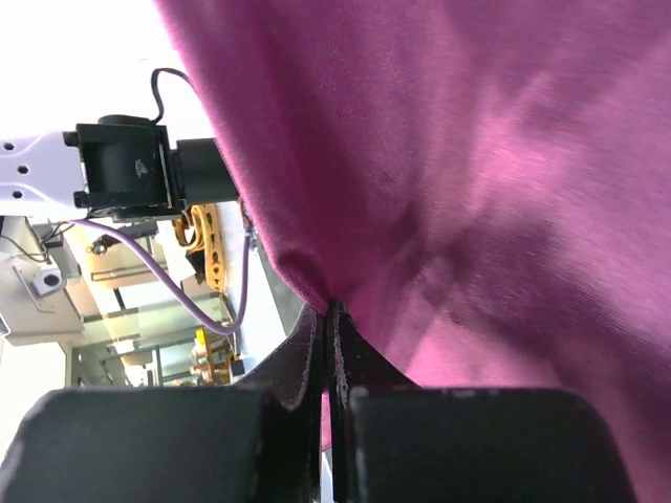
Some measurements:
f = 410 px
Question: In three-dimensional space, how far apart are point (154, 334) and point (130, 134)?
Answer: ~224.5 in

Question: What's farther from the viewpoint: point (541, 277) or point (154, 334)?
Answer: point (154, 334)

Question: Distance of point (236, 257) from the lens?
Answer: ~25.1 in

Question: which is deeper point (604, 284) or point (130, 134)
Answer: point (130, 134)

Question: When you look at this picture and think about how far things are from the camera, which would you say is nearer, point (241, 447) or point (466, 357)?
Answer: point (241, 447)

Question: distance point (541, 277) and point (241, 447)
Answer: ~3.4 in

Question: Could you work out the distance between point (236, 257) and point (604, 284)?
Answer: ~23.4 in

